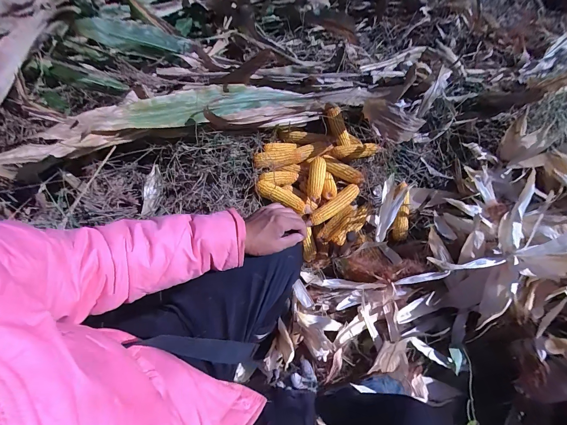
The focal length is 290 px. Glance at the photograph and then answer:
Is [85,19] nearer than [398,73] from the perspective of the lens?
Yes

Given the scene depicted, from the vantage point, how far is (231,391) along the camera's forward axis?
0.36m

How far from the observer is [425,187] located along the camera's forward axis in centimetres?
108.3

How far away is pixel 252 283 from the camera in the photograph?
0.46 meters

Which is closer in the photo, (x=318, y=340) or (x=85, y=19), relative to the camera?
(x=318, y=340)

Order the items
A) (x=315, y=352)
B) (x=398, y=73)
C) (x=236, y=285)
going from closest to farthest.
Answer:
1. (x=236, y=285)
2. (x=315, y=352)
3. (x=398, y=73)

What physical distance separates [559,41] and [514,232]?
1.34 meters

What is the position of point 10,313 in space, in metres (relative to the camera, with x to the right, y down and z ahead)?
(-0.158, 0.058, 0.167)

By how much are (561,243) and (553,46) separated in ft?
4.36

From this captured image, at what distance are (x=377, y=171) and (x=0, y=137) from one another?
1266mm

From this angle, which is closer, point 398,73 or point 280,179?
point 280,179

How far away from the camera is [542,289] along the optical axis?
76.9cm

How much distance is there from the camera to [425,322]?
0.81 m

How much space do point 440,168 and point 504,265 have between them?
49.2cm

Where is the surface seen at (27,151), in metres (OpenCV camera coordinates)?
(-0.606, -0.145, 0.681)

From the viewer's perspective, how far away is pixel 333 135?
1013 mm

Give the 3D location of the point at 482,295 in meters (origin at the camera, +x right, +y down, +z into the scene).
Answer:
(0.530, 0.221, 0.767)

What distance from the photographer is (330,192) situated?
36.78 inches

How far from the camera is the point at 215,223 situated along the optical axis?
0.41 meters

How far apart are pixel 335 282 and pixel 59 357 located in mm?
747

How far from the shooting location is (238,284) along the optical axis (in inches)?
17.69

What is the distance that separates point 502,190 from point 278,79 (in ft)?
3.01

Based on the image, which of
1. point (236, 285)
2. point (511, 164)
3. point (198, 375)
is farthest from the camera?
point (511, 164)
